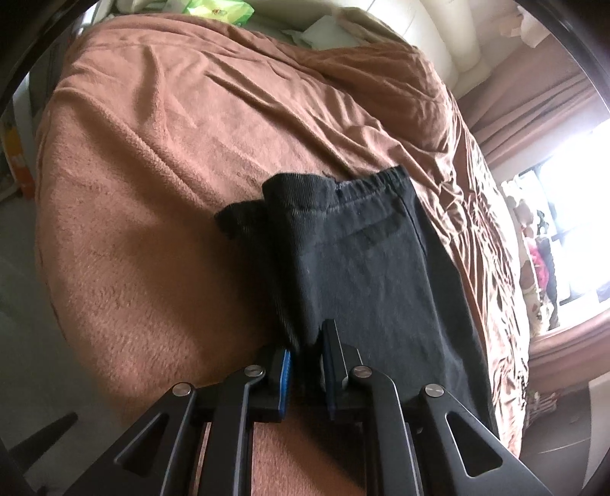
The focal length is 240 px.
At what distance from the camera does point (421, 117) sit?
32.5 cm

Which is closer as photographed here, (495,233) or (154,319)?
(154,319)

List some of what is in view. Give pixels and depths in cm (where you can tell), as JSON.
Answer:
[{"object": "brown blanket", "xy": [160, 182], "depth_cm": 9.4}, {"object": "cream headboard", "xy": [438, 34]}]

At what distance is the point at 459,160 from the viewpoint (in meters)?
0.545

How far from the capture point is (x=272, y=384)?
0.239ft

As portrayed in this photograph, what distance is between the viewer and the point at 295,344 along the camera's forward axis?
0.325ft

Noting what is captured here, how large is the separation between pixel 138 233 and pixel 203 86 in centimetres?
15.1

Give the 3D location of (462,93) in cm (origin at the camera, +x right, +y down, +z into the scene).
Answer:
(100.3, -109.5, 94.8)

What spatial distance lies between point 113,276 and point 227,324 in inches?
2.21

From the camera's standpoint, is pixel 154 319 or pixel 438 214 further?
pixel 438 214

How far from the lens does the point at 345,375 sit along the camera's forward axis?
0.251 ft

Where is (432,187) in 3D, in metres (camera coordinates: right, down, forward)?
(0.234, -0.142, 0.377)

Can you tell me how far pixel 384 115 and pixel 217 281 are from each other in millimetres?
384

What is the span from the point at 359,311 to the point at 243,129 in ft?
0.509

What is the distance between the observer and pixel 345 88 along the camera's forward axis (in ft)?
0.987

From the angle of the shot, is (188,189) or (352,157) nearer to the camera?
(188,189)

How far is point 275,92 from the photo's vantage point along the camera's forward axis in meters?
0.206

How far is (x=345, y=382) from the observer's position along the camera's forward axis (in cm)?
7.4
